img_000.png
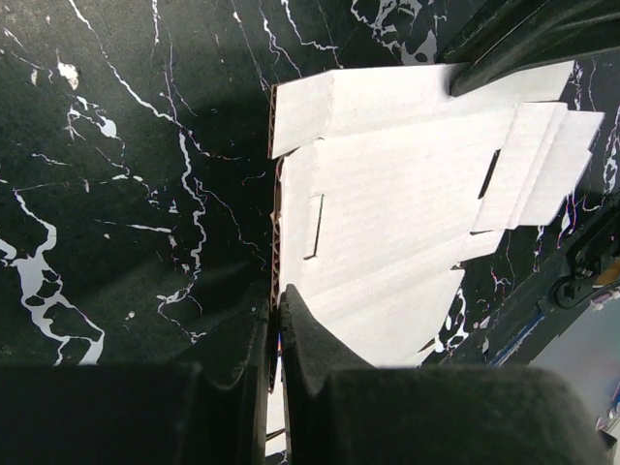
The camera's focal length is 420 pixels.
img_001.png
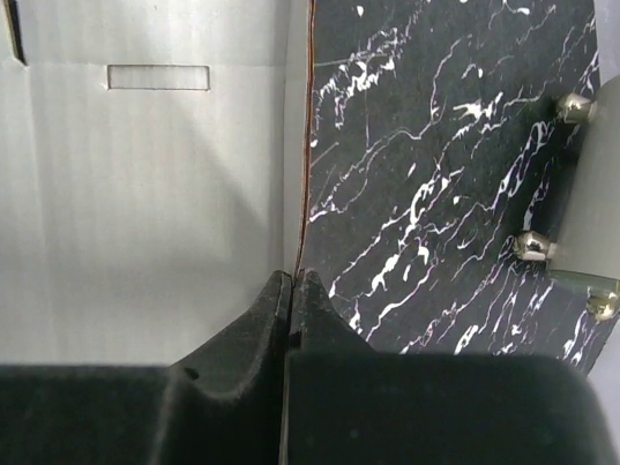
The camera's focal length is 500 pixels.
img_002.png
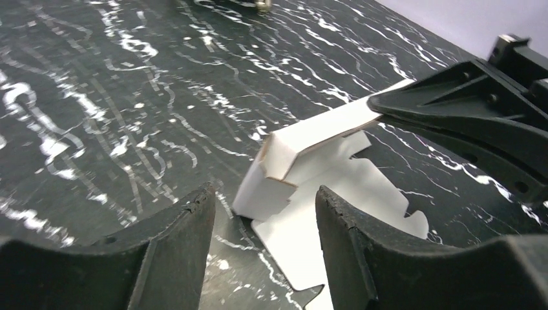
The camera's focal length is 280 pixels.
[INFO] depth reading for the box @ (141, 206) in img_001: 0.160 metres
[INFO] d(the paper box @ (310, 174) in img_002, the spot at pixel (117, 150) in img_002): 0.174 metres
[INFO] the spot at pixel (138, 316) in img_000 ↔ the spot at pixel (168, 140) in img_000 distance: 0.080 metres
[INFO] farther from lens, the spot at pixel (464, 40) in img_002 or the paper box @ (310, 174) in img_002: the spot at pixel (464, 40) in img_002
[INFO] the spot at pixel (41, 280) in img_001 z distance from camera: 0.164 metres
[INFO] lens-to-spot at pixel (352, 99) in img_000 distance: 0.152 metres
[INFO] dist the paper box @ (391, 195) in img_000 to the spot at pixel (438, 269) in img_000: 0.096 metres
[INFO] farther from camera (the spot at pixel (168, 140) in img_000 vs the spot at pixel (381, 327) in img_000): the spot at pixel (381, 327) in img_000
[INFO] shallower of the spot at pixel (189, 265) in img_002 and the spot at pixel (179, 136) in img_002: the spot at pixel (189, 265) in img_002
